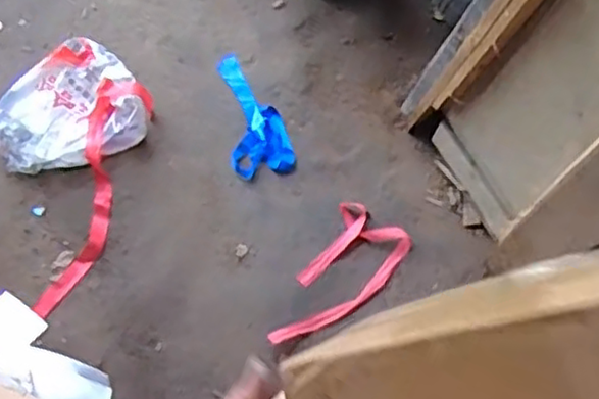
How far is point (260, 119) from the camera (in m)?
1.430
